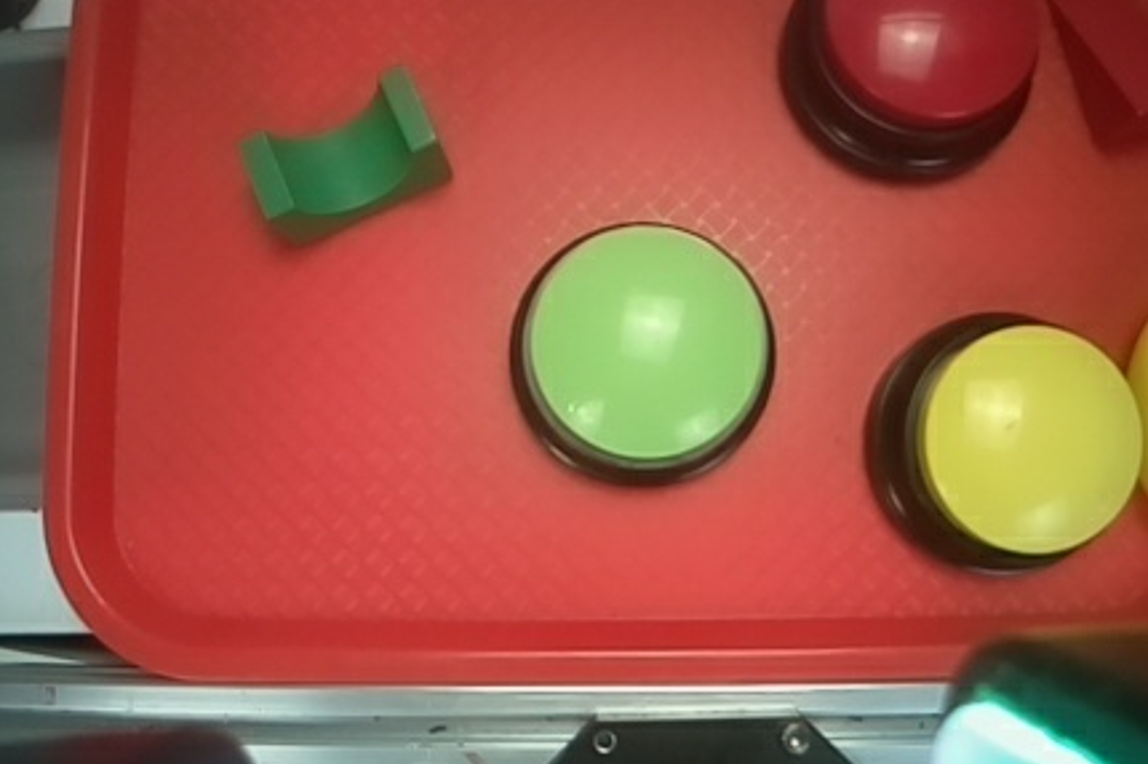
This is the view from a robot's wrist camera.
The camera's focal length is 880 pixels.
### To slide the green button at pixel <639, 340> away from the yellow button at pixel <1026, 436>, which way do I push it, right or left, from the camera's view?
left

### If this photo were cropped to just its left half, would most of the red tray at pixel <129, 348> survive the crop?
yes

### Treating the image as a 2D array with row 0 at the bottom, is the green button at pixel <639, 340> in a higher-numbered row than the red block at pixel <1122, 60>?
no

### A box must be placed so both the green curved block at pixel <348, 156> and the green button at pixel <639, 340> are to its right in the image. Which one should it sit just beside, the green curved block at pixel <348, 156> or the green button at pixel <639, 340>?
the green curved block

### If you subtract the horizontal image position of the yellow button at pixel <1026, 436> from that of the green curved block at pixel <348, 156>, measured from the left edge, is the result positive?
no

